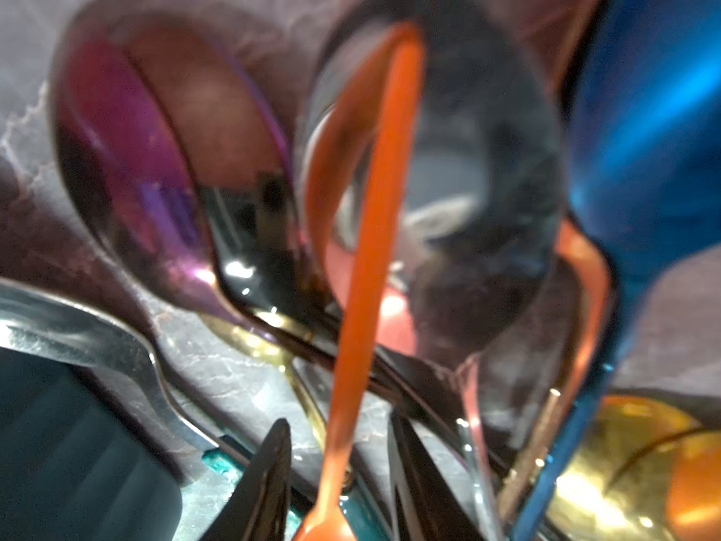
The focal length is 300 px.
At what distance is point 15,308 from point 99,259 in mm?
21

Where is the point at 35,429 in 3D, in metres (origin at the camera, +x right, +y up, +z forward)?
(-0.109, -0.049, 0.094)

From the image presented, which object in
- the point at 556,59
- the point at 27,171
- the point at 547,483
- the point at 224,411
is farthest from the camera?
the point at 224,411

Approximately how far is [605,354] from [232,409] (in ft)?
0.375

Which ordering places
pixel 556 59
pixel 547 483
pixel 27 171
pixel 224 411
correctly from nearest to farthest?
pixel 556 59, pixel 27 171, pixel 547 483, pixel 224 411

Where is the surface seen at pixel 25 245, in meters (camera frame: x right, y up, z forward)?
(-0.102, 0.007, 0.084)

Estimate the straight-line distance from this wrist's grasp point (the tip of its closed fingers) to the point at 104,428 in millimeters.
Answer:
99

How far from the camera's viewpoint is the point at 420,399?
9.0 cm

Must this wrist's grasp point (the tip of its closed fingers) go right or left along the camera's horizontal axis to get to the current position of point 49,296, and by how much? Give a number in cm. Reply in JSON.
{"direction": "left", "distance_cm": 7.4}

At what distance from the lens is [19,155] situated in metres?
0.069

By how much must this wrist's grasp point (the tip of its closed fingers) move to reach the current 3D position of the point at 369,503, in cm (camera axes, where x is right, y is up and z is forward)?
(0.9, -3.6, 2.4)

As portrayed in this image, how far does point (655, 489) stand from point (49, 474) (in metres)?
0.180

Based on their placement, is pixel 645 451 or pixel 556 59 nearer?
pixel 556 59

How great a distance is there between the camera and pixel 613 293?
6.5cm

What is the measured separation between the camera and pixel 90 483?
106 millimetres

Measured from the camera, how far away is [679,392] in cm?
7.7

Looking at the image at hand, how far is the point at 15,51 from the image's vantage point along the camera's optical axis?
0.057 meters

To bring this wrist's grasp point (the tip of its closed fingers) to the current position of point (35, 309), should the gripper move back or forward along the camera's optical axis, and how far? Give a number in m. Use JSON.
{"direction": "back", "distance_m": 0.023}

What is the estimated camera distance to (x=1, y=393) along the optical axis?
3.47 inches

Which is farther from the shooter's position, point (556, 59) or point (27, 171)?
point (27, 171)

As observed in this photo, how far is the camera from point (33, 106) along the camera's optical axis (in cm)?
6.2

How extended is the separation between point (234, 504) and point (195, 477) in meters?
0.113

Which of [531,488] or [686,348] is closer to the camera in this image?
[686,348]

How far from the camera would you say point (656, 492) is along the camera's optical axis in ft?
0.277

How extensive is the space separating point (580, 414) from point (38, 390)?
0.168 meters

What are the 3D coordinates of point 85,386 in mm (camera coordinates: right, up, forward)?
(-109, -43, 113)

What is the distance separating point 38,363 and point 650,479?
190 mm
